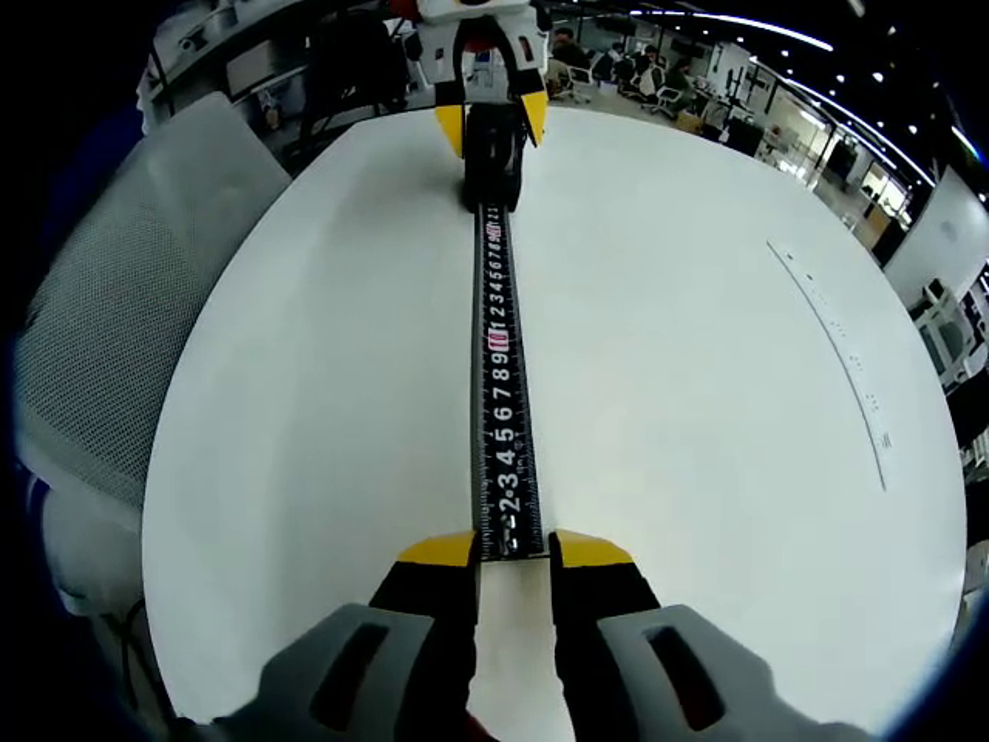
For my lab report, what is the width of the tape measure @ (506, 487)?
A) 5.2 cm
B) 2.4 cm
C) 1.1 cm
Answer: B)
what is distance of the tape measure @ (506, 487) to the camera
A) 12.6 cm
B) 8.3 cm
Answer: A)
